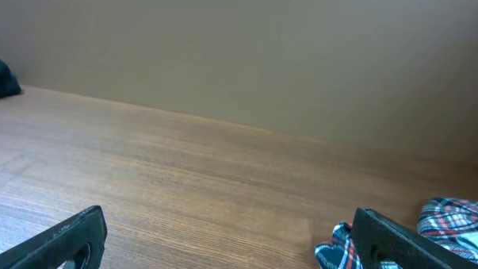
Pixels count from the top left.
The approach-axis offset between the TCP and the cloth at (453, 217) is 186 mm.
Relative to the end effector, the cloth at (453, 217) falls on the right.
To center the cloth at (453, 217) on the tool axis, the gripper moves 288 mm right and 179 mm down.
